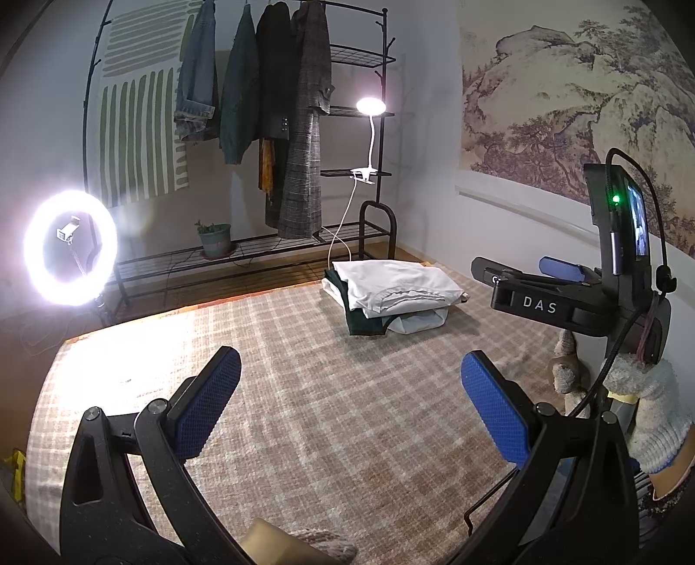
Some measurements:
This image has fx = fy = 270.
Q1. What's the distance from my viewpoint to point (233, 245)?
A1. 1144 mm.

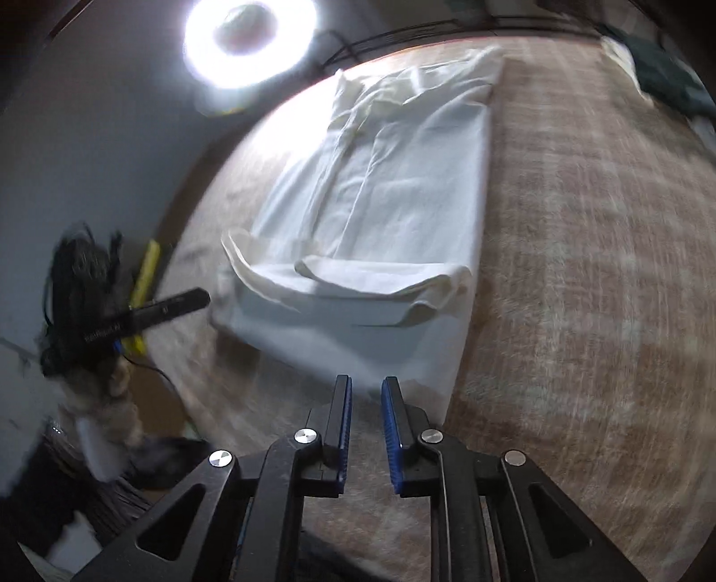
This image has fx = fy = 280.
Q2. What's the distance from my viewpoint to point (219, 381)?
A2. 224 mm.

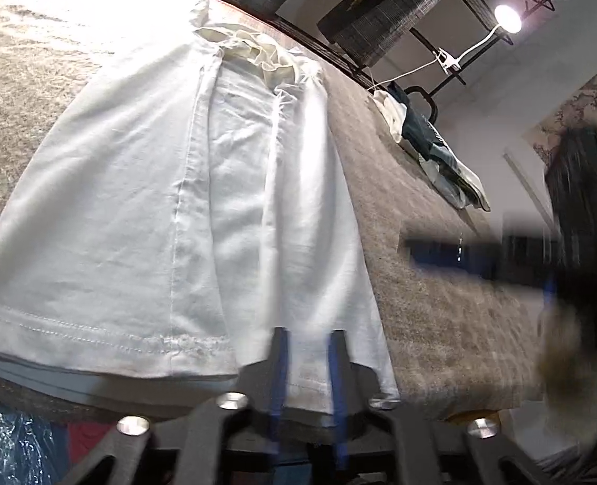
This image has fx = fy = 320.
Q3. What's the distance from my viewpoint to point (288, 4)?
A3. 1258 mm.

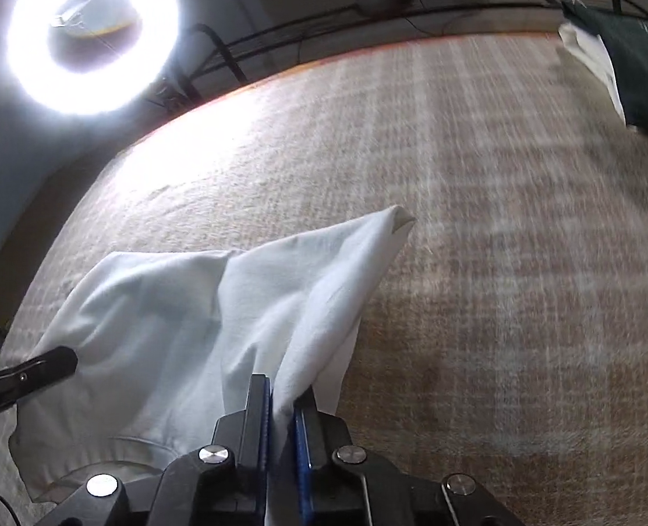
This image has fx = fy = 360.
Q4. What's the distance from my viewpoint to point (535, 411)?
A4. 131 mm.

